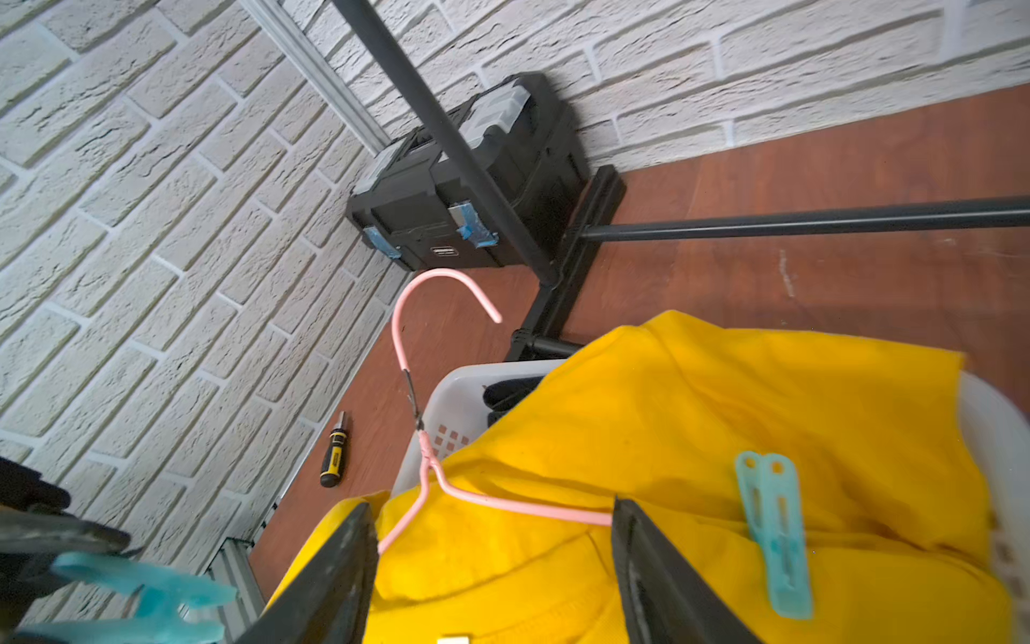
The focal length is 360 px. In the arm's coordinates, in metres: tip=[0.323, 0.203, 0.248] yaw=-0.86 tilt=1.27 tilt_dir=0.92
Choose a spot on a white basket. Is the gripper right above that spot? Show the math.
White basket: at (452, 419)
Where the gripper would land: (617, 581)
Gap right in the image ≈ -0.154 m
Gap up in the image ≈ 0.140 m
Image right, in the arm's axes = (cos(yaw), sin(yaw)) = (cos(-0.86), sin(-0.86)) = (0.652, -0.758)
Image up, in the arm's axes = (-sin(yaw), cos(yaw)) = (0.758, 0.652)
Move = gap right × image right + gap up × image up = -0.154 × (0.652, -0.758) + 0.140 × (0.758, 0.652) = (0.006, 0.208) m
New position = tip + move = (0.323, 0.203) + (0.006, 0.208) = (0.329, 0.411) m
Distance to move = √(0.006² + 0.208²) = 0.208 m
Lined up (within 0.02 m)? 0.208 ≥ 0.02, so no
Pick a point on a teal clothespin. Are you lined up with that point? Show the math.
Teal clothespin: at (767, 475)
Where the gripper would land: (617, 581)
Gap right in the image ≈ 0.068 m
Gap up in the image ≈ 0.030 m
Image right, in the arm's axes = (cos(yaw), sin(yaw)) = (cos(-0.86), sin(-0.86)) = (0.652, -0.758)
Image up, in the arm's axes = (-sin(yaw), cos(yaw)) = (0.758, 0.652)
Move = gap right × image right + gap up × image up = 0.068 × (0.652, -0.758) + 0.030 × (0.758, 0.652) = (0.067, -0.032) m
New position = tip + move = (0.323, 0.203) + (0.067, -0.032) = (0.390, 0.171) m
Distance to move = √(0.067² + (-0.032)²) = 0.074 m
Lined up (within 0.02 m)? 0.074 ≥ 0.02, so no
